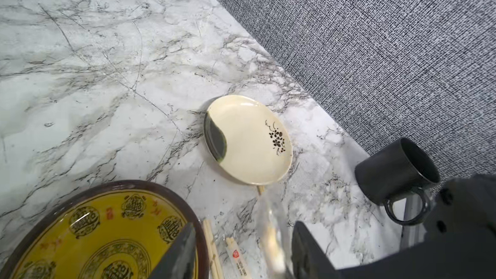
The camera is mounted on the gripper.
(1) Which side of the cream plate at [244, 131] is the yellow plate at [92, 250] on in the image, left or right?
Solution: left
(2) To end up at the cream plate at [244, 131], does the yellow plate at [92, 250] have to move farther from the camera or closer to it?
Solution: farther
(3) I'm curious, is the cream plate at [244, 131] wider than 12 cm?
Solution: Yes.
(4) Is the cream plate at [244, 131] located up or down from the yellow plate at [92, 250], as seen in the picture?
Solution: up
